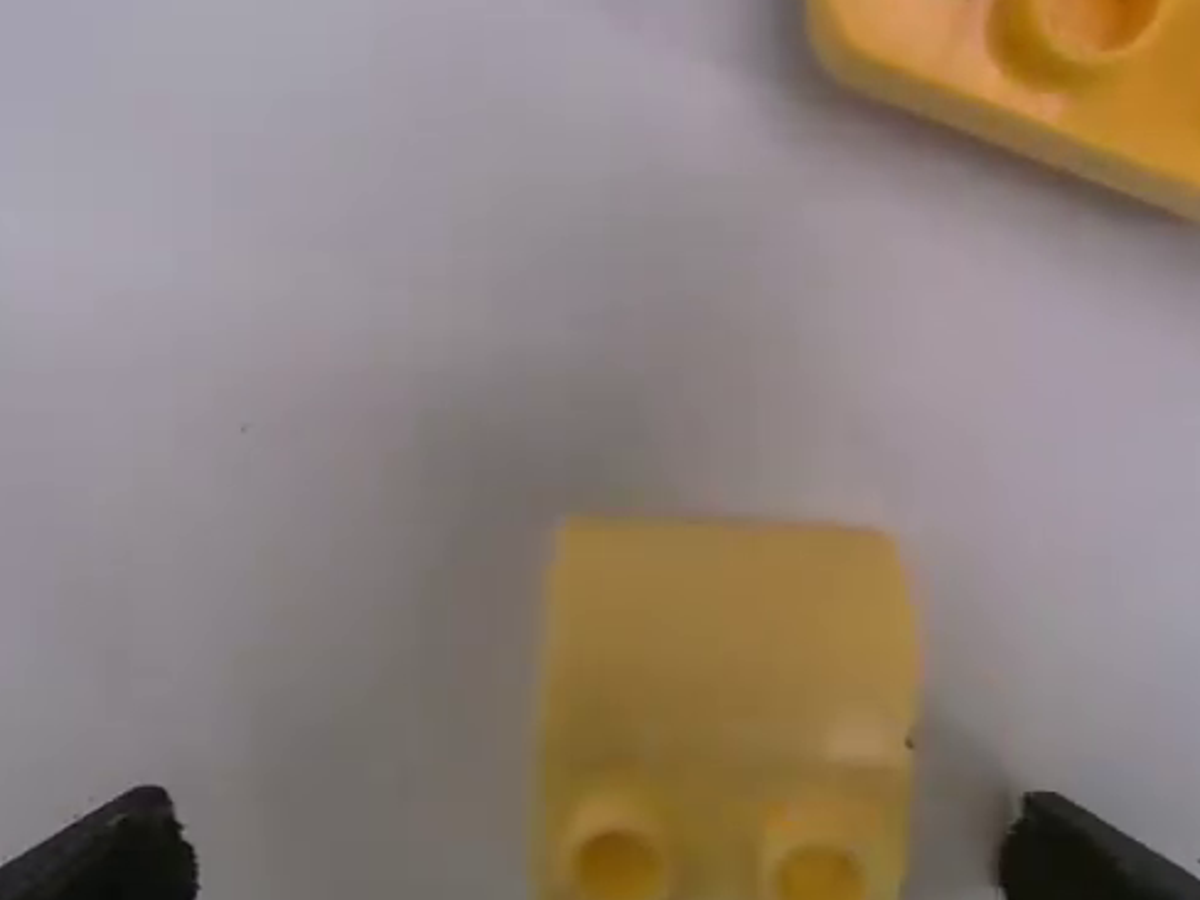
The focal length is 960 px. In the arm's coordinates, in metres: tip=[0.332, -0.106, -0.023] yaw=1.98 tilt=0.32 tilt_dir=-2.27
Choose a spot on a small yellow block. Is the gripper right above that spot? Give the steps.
Small yellow block: pixel (726, 662)
Where the gripper would land: (591, 844)
Offset right in the picture ≈ 0.013 m
Offset up in the picture ≈ 0.024 m
Picture right, in the arm's axes = (cos(yaw), sin(yaw)) = (cos(1.98), sin(1.98)) = (-0.398, 0.917)
Picture up, in the arm's axes = (-sin(yaw), cos(yaw)) = (-0.917, -0.398)
Move = offset right × picture right + offset up × picture up = 0.013 × (-0.398, 0.917) + 0.024 × (-0.917, -0.398) = (-0.027, 0.002) m
Target = tip + move = (0.332, -0.106) + (-0.027, 0.002) = (0.305, -0.104) m
Distance to move = √((-0.027)² + 0.002²) = 0.027 m
Lined up (within 0.02 m)? 0.027 ≥ 0.02, so no
